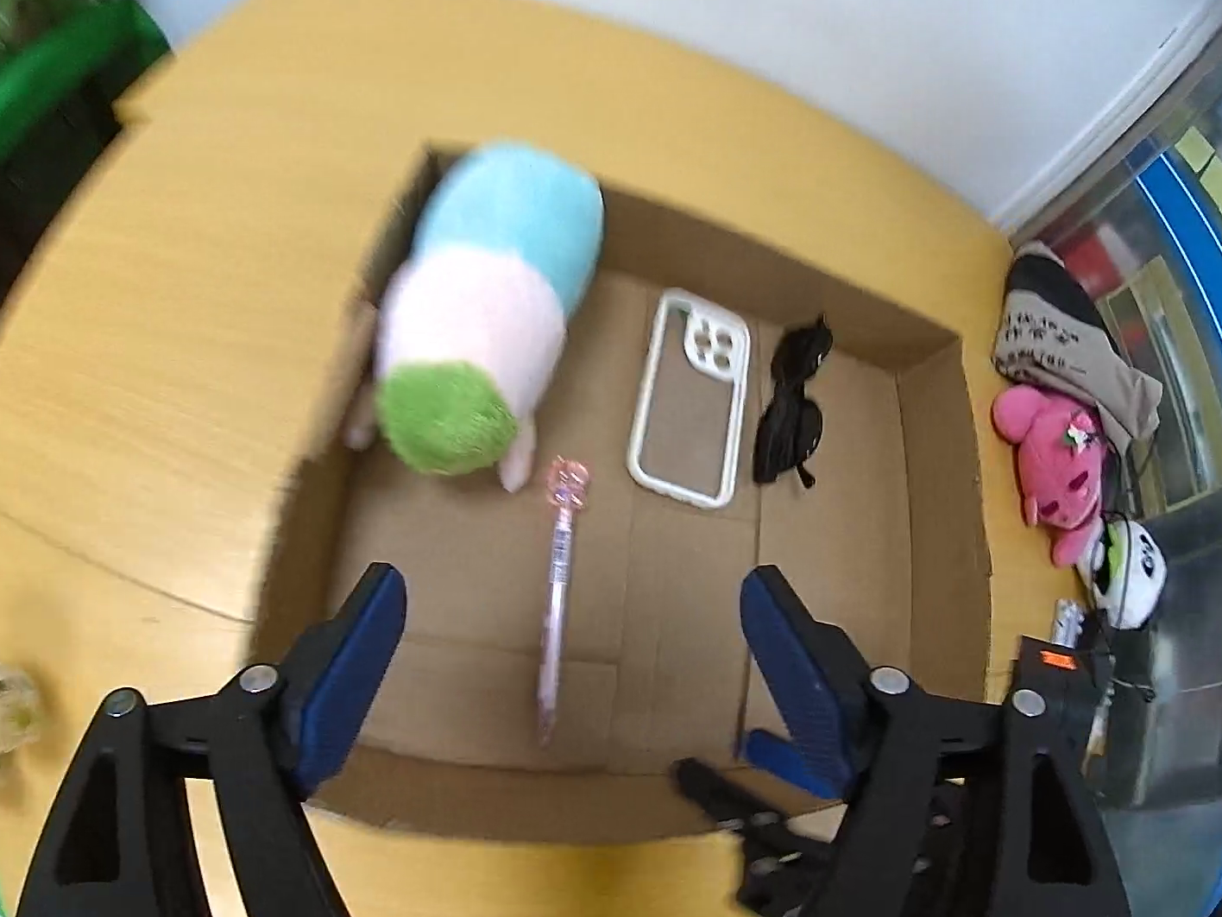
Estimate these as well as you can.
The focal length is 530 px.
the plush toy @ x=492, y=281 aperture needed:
8.9 cm
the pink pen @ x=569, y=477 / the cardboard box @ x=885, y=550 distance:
26.7 cm
